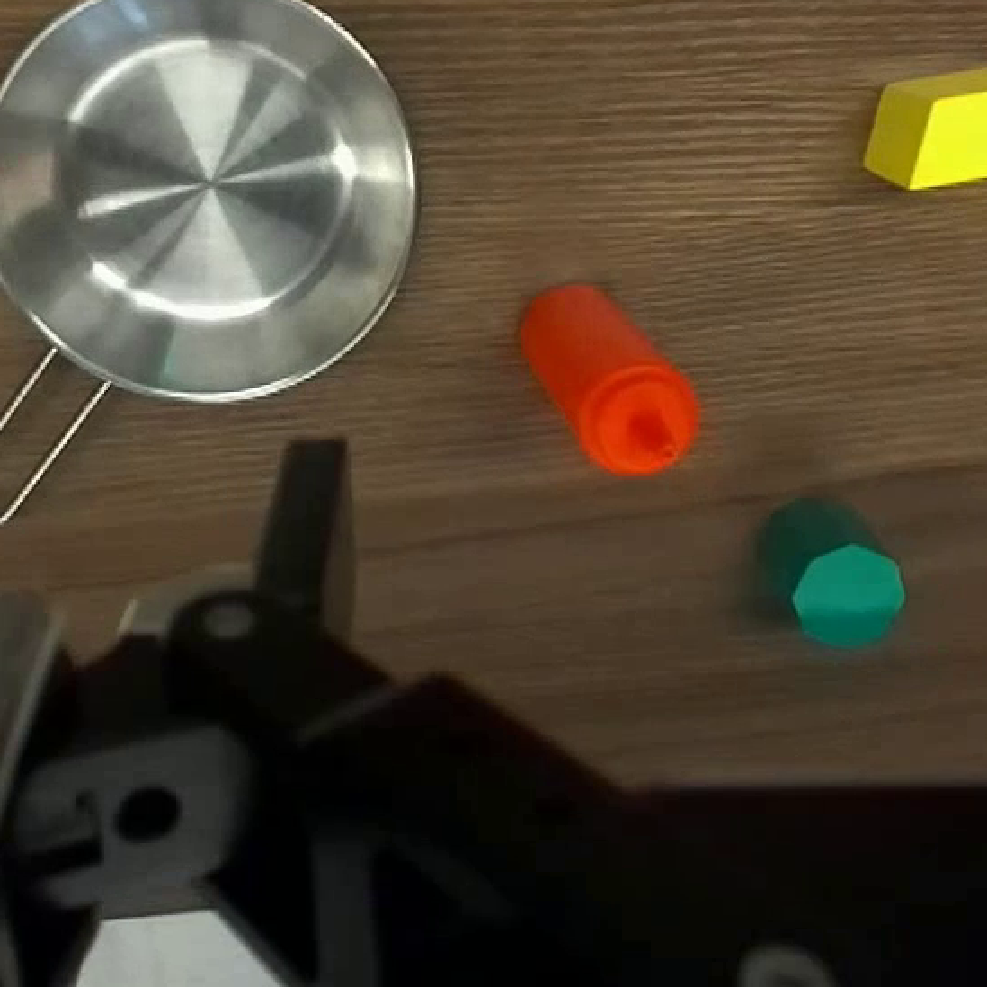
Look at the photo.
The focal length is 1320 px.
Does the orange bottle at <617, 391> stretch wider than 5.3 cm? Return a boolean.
false
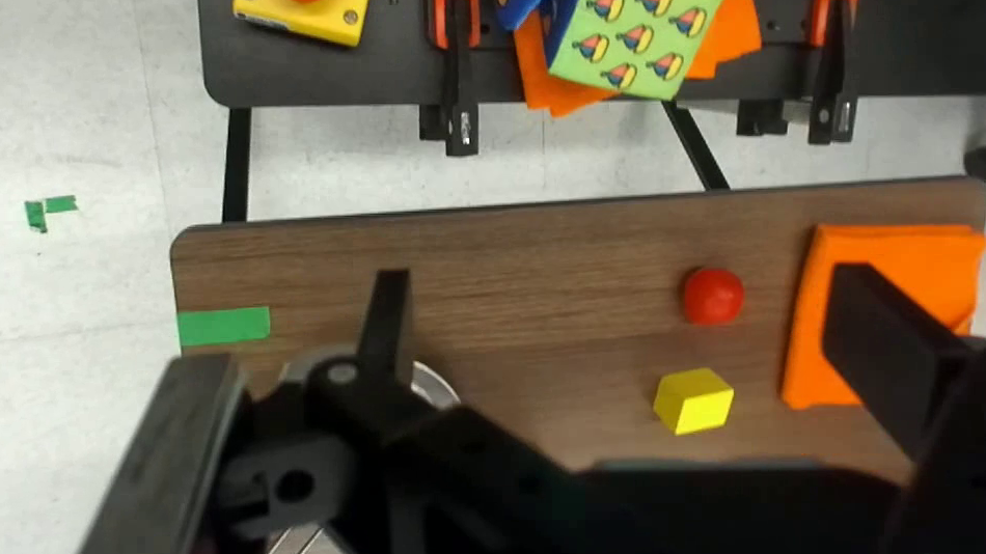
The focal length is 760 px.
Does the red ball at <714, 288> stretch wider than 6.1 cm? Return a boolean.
false
